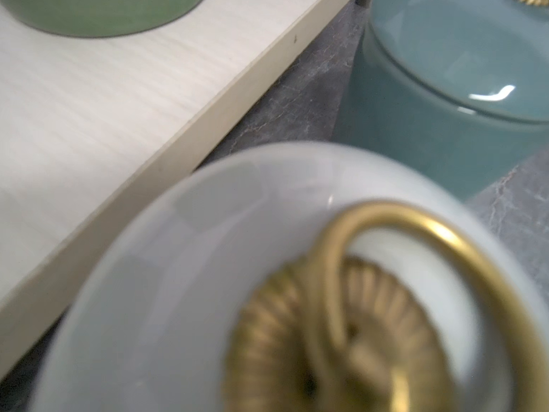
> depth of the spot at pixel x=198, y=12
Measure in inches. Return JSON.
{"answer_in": 3.7}
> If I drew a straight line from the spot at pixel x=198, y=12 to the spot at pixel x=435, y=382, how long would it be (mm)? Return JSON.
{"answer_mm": 143}
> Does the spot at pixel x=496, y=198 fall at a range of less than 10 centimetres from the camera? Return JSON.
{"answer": false}
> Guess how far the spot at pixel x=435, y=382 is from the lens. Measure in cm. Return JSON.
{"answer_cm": 6.9}
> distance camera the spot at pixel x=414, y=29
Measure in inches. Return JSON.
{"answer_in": 2.6}
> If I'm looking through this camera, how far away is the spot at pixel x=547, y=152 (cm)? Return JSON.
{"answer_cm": 15.0}
